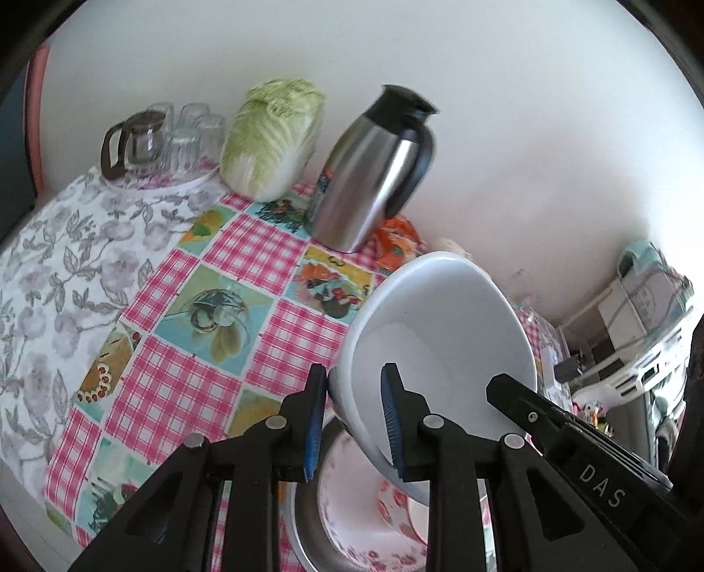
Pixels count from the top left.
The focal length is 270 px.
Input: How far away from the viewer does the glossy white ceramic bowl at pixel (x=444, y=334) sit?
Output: 15.6 centimetres
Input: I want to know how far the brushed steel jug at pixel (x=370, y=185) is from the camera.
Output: 35.2 centimetres
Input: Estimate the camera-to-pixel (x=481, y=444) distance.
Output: 6.8 centimetres
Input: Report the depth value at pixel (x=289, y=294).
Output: 34.9 centimetres
